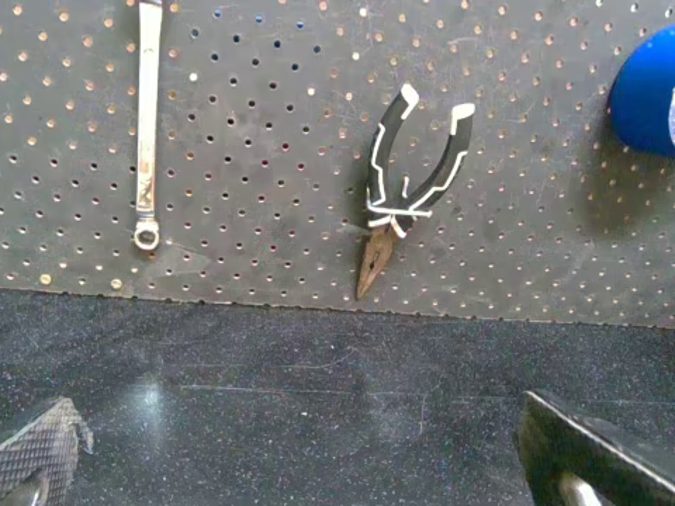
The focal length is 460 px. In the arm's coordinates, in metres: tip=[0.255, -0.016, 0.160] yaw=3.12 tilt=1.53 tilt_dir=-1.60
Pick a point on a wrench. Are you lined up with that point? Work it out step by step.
Wrench: at (144, 128)
Spot straight below the gripper: below the image
Gap right in the image ≈ -0.107 m
Gap up in the image ≈ 0.228 m
Image right, in the arm's axes = (cos(yaw), sin(yaw)) = (cos(3.12), sin(3.12)) = (-1.000, 0.022)
Image up, in the arm's axes = (-sin(yaw), cos(yaw)) = (-0.022, -1.000)
Move = gap right × image right + gap up × image up = -0.107 × (-1.000, 0.022) + 0.228 × (-0.022, -1.000) = (0.102, -0.230) m
Goal = tip + move = (0.255, -0.016) + (0.102, -0.230) = (0.357, -0.246) m
Length of the move = √(0.102² + (-0.230)²) = 0.252 m
Lined up (within 0.02 m)? 0.252 ≥ 0.02, so no
